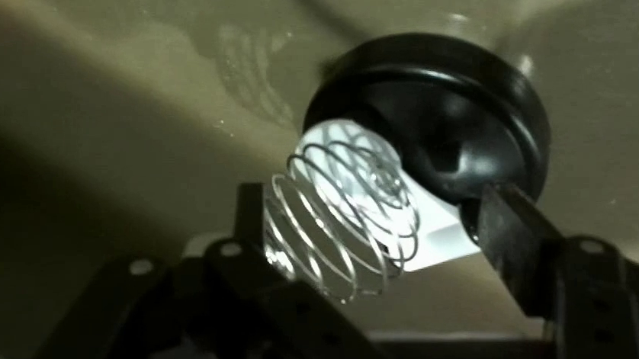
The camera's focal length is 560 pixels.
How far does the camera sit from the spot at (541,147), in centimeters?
20.3 centimeters
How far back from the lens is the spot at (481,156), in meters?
0.201 meters
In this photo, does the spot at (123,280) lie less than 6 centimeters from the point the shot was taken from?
no
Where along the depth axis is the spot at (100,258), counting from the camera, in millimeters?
406 millimeters
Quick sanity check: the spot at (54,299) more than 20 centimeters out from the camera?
yes
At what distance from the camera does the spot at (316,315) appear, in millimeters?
94 millimeters
